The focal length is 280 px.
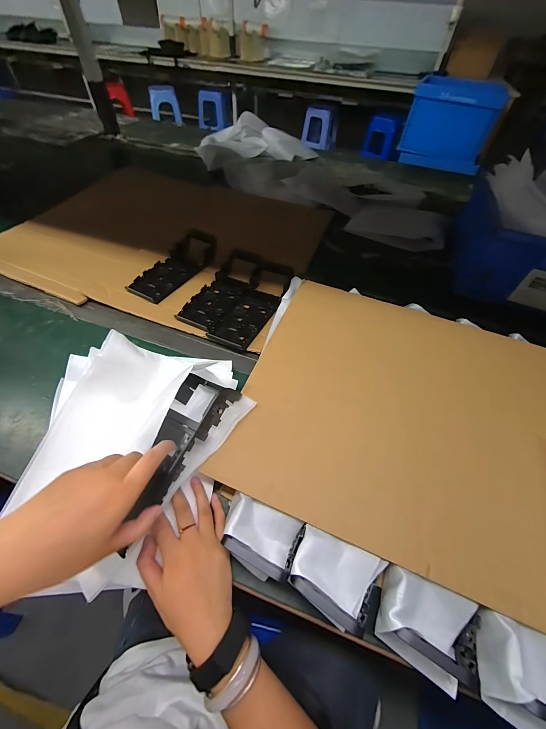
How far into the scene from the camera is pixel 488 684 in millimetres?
262

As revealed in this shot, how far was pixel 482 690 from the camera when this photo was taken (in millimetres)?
263

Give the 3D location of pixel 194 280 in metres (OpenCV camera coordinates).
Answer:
(-0.166, -0.177, 0.600)

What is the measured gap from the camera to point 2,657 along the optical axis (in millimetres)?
761

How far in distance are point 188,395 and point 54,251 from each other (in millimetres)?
508

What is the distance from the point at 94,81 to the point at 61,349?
3.865ft

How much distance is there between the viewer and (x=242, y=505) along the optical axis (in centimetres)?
31.8

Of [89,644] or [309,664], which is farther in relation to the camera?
[89,644]

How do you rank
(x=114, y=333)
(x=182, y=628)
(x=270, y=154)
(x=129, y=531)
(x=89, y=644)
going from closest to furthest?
1. (x=129, y=531)
2. (x=182, y=628)
3. (x=114, y=333)
4. (x=89, y=644)
5. (x=270, y=154)

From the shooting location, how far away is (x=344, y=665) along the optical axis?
42.3 centimetres

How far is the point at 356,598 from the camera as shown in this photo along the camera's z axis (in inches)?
11.44

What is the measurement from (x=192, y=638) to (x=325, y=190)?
3.307 ft

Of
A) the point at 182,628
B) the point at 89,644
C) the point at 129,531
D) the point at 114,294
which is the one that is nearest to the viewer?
the point at 129,531

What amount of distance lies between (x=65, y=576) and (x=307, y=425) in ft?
0.928

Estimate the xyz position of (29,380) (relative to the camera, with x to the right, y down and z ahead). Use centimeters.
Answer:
(-39.7, 2.6, 46.3)

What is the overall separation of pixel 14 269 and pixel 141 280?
0.916ft

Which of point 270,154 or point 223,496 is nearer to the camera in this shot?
point 223,496

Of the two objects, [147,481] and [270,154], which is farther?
[270,154]

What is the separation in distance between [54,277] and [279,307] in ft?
1.528

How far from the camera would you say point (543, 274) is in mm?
530

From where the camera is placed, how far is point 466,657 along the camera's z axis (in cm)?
26.9

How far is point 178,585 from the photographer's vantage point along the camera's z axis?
0.288 metres

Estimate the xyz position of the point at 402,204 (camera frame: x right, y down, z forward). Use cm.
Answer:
(38.2, -47.3, 84.1)
